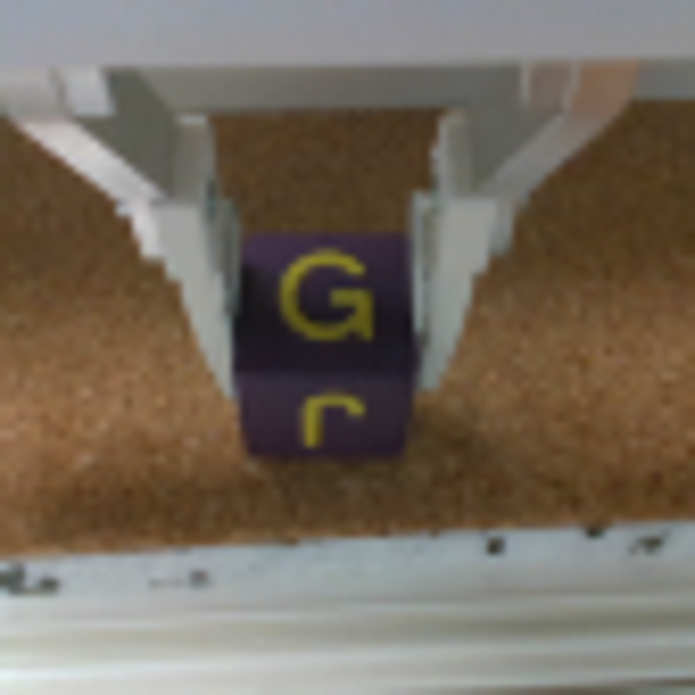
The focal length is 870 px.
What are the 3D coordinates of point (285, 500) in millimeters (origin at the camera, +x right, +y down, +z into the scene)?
(-15, 33, 186)

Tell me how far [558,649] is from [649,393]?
3.20 inches

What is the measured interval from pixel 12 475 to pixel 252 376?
0.06 metres

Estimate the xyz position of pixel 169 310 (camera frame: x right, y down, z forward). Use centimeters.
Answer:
(-5.5, -1.1, 25.7)

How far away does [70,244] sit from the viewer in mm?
297

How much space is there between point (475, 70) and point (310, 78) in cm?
8.2

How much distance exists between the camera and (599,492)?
190 mm

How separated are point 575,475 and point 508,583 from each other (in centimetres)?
3.2

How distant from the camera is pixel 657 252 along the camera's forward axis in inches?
11.58

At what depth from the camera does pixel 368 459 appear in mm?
197

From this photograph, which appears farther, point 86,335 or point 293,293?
point 86,335

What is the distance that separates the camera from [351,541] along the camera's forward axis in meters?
0.18

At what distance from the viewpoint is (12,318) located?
25.5 centimetres

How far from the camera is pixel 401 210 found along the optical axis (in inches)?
12.59

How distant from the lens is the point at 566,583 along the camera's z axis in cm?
17.8

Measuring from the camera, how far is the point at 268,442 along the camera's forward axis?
19.5cm

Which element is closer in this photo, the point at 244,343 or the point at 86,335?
the point at 244,343

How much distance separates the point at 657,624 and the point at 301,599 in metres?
0.07

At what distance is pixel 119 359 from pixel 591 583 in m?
0.13

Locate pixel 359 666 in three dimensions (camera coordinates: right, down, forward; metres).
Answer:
(0.001, 0.058, 0.161)
